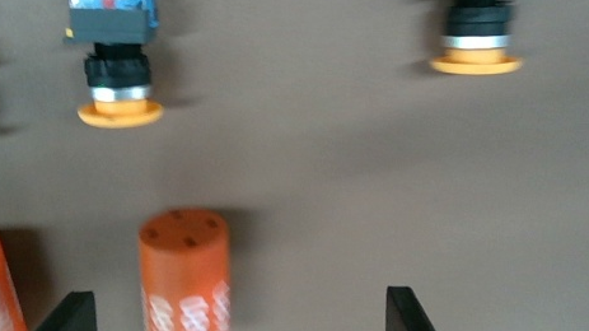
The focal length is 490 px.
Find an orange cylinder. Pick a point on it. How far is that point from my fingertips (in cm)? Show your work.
Where the fingertips would meet: pixel (244, 300), depth ≈ 16.4 cm
Orange cylinder: pixel (182, 242), depth ≈ 24.6 cm
Forward = object depth − fingertip depth = 24.6 − 16.4 = 8.2 cm
Right of the fingertips ≈ -3.6 cm
Down from the fingertips ≈ 0.2 cm
Total distance = √(forward² + right² + down²) = √(8.2² + (-3.6)² + 0.2²) = 9.0 cm
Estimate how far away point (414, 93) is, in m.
0.260
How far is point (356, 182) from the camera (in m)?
0.274
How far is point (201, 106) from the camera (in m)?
0.258
